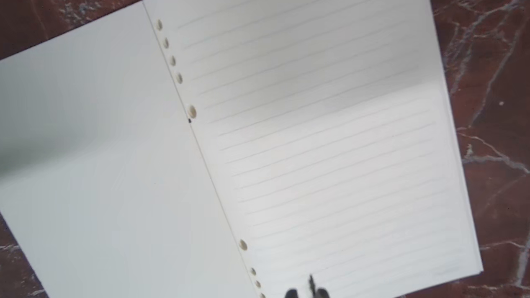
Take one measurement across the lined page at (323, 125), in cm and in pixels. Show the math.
Real span ≈ 15.0 cm
Edges: (208, 167), (443, 82)
Span in pixels = √((443 - 208)² + (167 - 82)²) = 250 px
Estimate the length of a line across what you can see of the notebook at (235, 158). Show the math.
Real span ≈ 30.0 cm
Edges: (17, 239), (444, 81)
Span in pixels = √((444 - 17)² + (239 - 81)²) = 455 px
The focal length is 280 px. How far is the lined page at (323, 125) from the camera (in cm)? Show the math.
Depth = focal length · real span / span in pixels = 280 · 15.0 / 250 = 16.8 cm
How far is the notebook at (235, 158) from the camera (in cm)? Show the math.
Depth = focal length · real span / span in pixels = 280 · 30.0 / 455 = 18.5 cm
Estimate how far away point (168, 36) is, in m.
0.163
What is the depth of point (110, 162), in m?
0.183
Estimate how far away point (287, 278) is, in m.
0.197
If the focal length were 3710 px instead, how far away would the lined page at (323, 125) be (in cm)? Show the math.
Depth = focal length · real span / span in pixels = 3710 · 15.0 / 250 = 222.6 cm
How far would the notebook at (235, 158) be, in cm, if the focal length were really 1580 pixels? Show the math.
Depth = focal length · real span / span in pixels = 1580 · 30.0 / 455 = 104.2 cm
